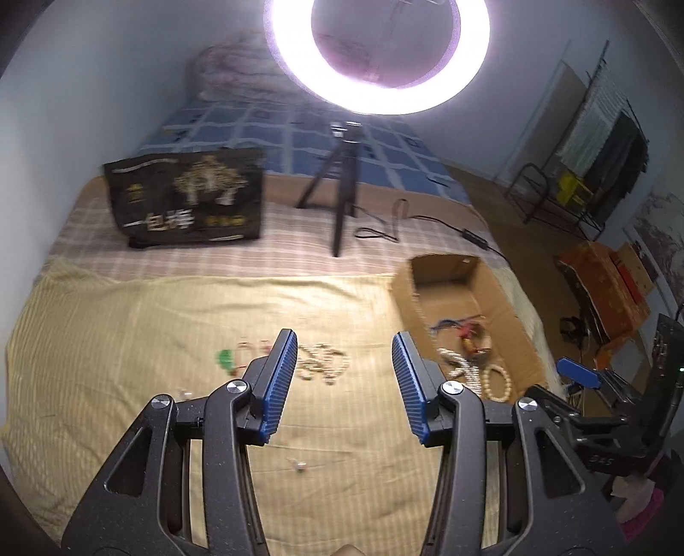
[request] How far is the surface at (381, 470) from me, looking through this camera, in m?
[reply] 0.228m
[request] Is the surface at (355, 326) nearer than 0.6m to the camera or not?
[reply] Yes
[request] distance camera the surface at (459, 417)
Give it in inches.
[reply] 2.6in
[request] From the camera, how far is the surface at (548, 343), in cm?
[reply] 87.8cm
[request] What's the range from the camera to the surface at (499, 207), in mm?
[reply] 1590mm
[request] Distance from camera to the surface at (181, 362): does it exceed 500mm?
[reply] No
